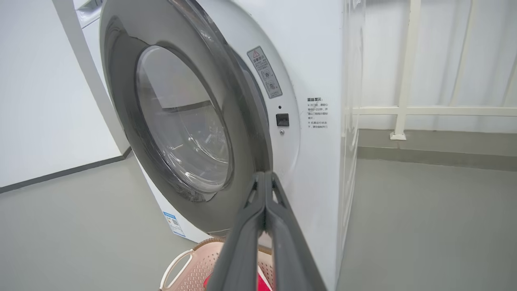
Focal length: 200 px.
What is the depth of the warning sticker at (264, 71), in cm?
29.8
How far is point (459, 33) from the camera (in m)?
0.76
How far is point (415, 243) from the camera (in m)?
0.55
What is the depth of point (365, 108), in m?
0.97
